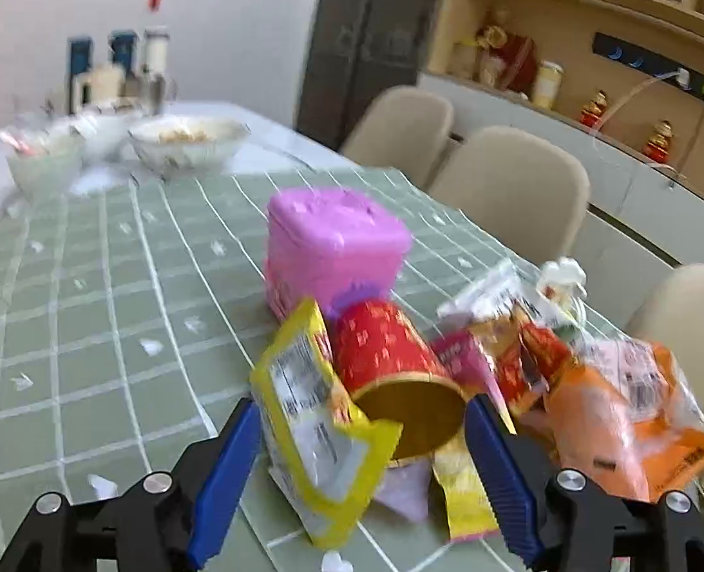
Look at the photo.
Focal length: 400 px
distance camera to the red paper cup @ x=383, y=349: 20.2 cm
range to the yellow snack wrapper @ x=313, y=413: 17.3 cm
range to the green checked tablecloth @ x=43, y=349: 21.4 cm
the yellow snack wrapper @ x=313, y=413 / the pink lidded box @ x=333, y=246 distance: 9.5 cm
